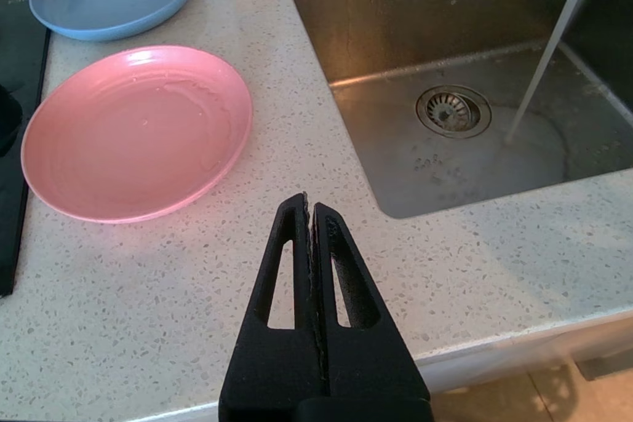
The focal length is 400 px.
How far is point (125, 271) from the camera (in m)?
0.303
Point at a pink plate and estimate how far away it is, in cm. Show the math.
Position in the image: (136, 132)
Edges: (29, 184), (246, 86)
Span in the image = √((246 − 29)² + (184 − 86)²) = 238 px
Actual span ≈ 19.8 cm
Depth = focal length × actual span ÷ span in the image = 400 × 19.8 ÷ 238 = 33.3 cm
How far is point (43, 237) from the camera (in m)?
0.324
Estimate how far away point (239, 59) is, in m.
0.414
